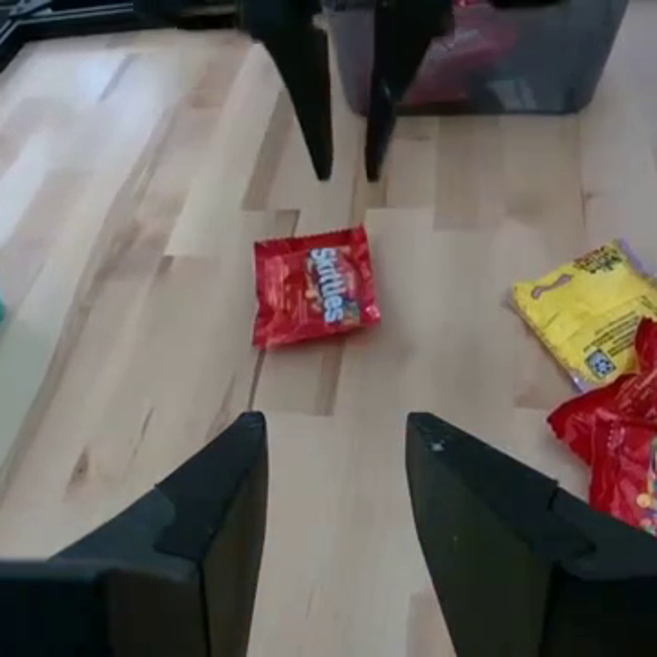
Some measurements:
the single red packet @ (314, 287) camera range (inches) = 13.2
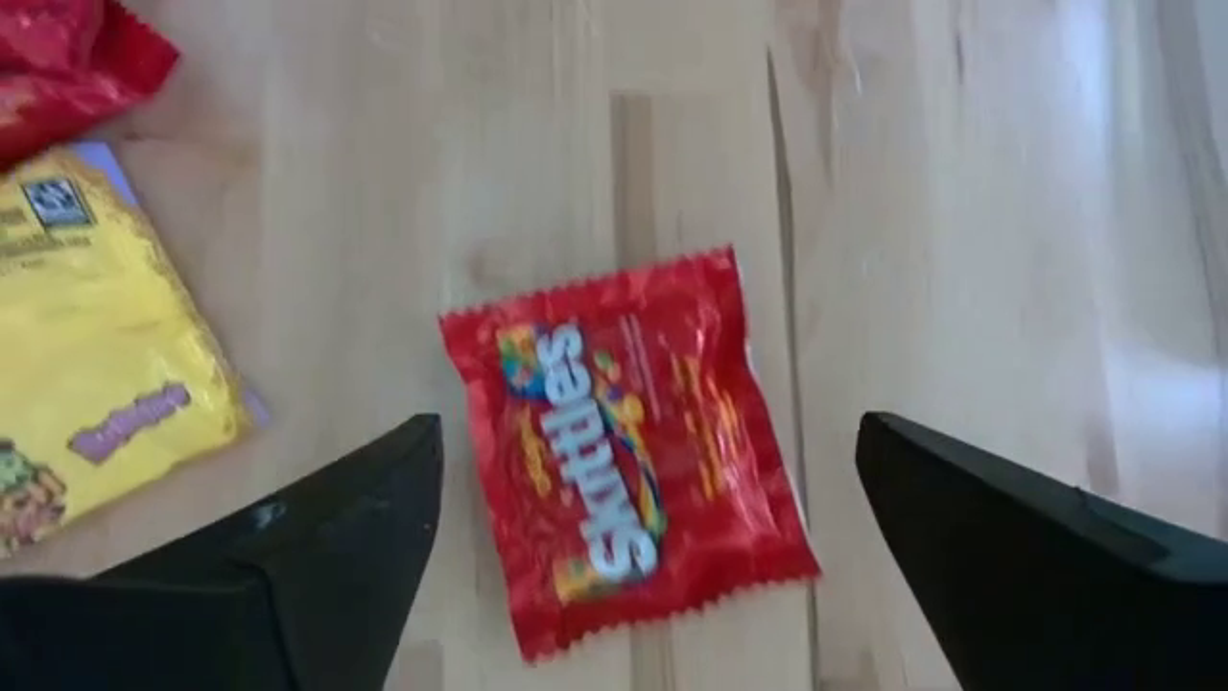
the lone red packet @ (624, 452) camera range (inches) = 5.7
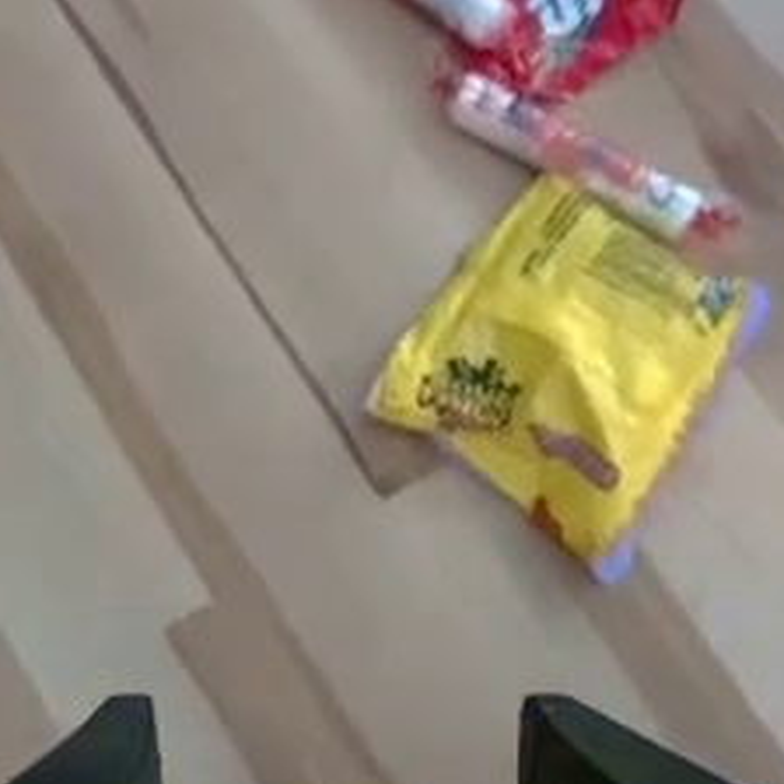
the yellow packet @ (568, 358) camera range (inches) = 9.6
